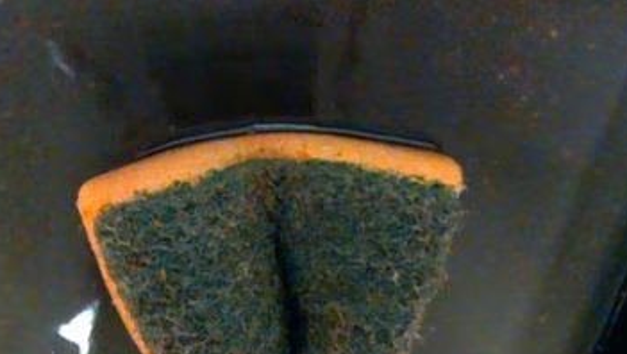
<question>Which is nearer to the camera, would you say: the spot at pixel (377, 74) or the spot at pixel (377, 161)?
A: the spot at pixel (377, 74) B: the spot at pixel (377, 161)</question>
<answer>B</answer>
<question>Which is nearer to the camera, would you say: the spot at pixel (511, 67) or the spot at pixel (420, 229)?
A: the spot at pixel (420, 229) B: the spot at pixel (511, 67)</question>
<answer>A</answer>
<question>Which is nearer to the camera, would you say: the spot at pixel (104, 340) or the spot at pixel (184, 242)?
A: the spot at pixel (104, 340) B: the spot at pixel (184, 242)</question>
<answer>B</answer>
